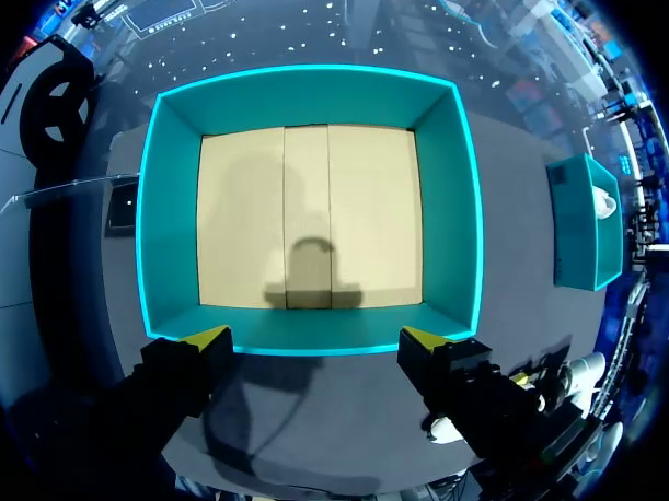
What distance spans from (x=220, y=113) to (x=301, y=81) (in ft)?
0.419

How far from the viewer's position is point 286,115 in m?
0.288

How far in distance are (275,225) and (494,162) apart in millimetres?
429

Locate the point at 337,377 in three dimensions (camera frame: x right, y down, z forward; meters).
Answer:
(0.007, 0.212, 0.345)

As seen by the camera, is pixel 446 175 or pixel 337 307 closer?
pixel 446 175

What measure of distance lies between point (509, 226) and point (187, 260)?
0.571m

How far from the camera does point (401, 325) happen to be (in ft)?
0.831

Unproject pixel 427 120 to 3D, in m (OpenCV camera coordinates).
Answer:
(0.138, -0.189, 0.282)

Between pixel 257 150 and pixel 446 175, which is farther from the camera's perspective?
pixel 257 150

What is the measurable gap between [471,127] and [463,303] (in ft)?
1.137

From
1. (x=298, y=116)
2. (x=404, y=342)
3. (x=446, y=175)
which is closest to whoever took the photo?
(x=404, y=342)

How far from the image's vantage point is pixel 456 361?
0.213 feet

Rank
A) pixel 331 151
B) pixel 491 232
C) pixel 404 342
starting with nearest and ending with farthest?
pixel 404 342 < pixel 331 151 < pixel 491 232

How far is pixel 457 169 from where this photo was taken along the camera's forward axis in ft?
0.771

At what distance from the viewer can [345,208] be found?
0.333 meters

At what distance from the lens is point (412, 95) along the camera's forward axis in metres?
0.237

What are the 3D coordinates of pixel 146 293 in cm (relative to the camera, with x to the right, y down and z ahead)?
(-20.6, 4.9, 19.0)

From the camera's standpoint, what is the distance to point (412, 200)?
341 mm

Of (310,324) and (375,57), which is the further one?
(375,57)

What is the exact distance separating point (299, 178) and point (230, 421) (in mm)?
474

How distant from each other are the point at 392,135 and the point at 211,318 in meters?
0.382

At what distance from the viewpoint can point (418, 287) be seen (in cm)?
34.7

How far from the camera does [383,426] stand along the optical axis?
1.164 ft
